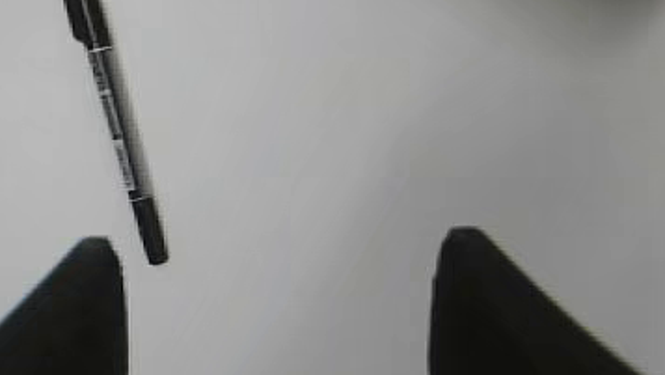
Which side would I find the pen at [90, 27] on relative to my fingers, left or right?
Left.
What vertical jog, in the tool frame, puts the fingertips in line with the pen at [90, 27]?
Down by 4.5 centimeters.
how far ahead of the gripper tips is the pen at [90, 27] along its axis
24.6 centimeters.
